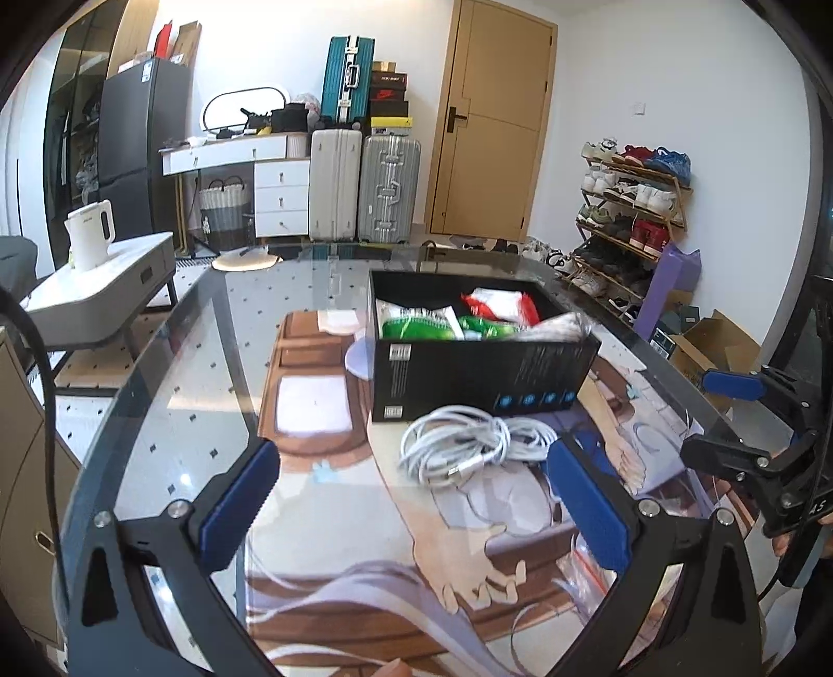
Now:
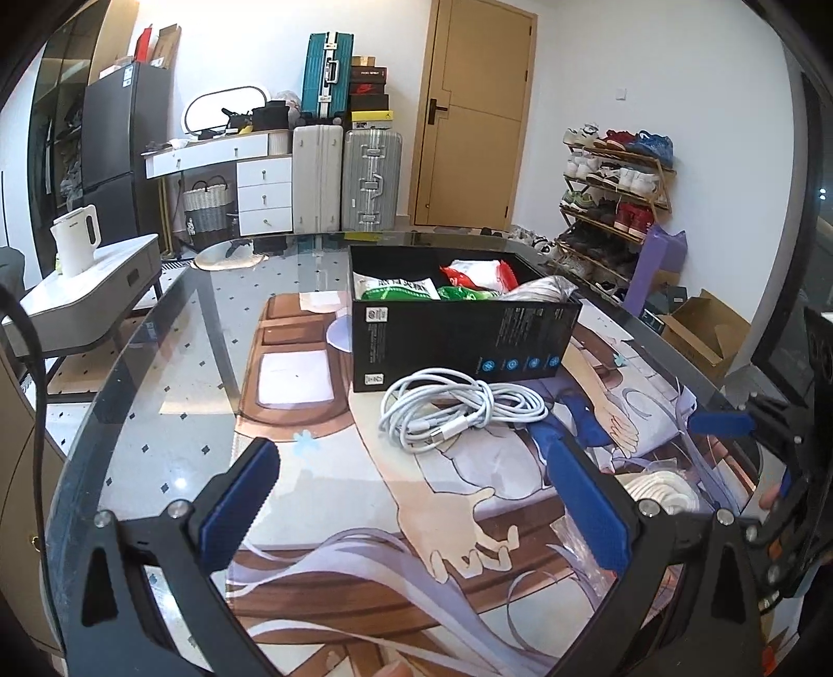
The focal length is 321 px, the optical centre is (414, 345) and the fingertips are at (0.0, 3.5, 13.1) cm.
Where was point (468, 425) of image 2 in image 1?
[484, 463]
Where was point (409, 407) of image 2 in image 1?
[429, 447]
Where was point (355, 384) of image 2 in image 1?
[374, 415]
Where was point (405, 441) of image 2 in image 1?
[423, 478]
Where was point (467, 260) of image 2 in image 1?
[489, 289]
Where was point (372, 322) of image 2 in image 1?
[395, 359]
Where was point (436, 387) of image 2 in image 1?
[456, 429]
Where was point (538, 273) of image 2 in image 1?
[559, 307]
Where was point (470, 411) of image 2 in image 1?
[487, 449]
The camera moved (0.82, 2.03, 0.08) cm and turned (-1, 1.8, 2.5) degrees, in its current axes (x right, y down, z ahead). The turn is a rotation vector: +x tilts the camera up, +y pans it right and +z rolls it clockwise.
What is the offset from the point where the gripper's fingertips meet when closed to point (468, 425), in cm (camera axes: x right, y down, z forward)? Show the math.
Match in image 1: (484, 463)
Lens distortion: too large to triangulate
Depth: about 19.1 cm
Right of the camera: about 3.3 cm
Down from the camera: about 4.9 cm
From the fingertips = (right, down, depth) - fingertips = (3.3, 4.9, 19.1) - (0.0, 3.5, 13.1) = (3.3, 1.4, 6.0) cm
Between the fingers? no
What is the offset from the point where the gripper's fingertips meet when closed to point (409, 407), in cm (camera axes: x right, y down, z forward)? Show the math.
Match in image 1: (429, 447)
Lens distortion: too large to triangulate
Depth: about 17.8 cm
Right of the camera = (x - centre x) * depth / focal length = (409 - 414) * 17.8 / 321 = -0.3 cm
Down from the camera = (y - centre y) * depth / focal length = (407 - 345) * 17.8 / 321 = 3.4 cm
From the fingertips = (right, down, depth) - fingertips = (-0.3, 3.4, 17.8) - (0.0, 3.5, 13.1) = (-0.3, -0.1, 4.7) cm
Between the fingers? no
